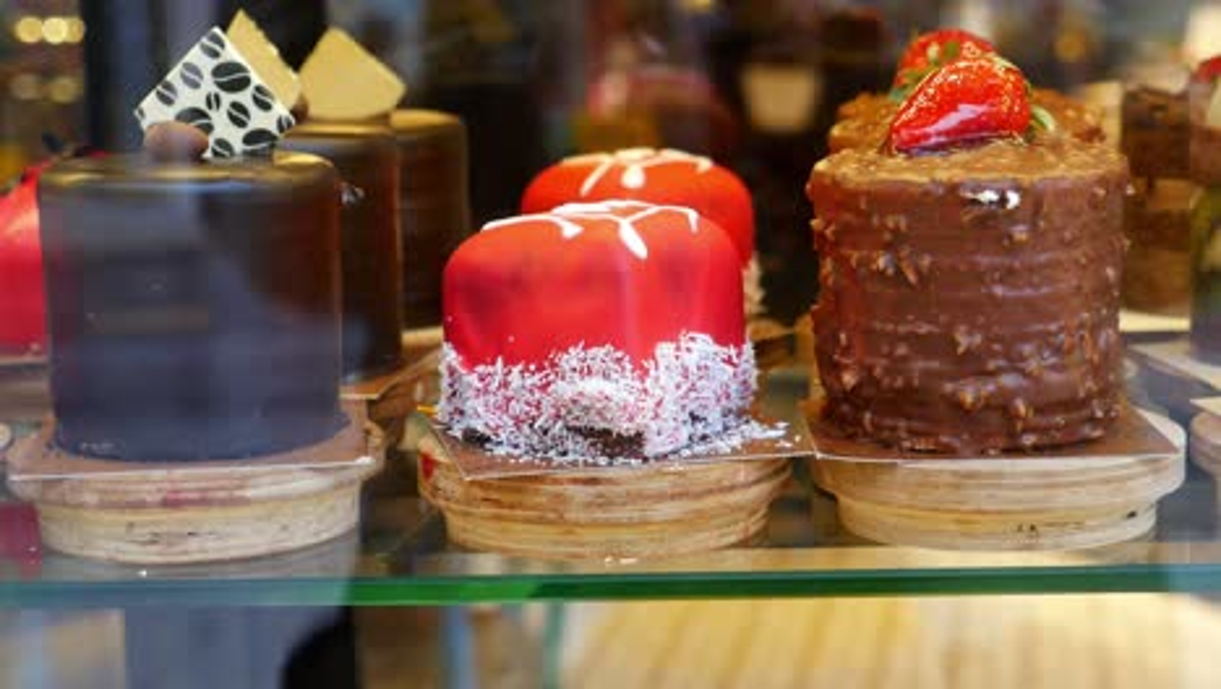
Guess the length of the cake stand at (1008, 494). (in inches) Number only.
3.2
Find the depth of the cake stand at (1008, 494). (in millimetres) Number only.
640
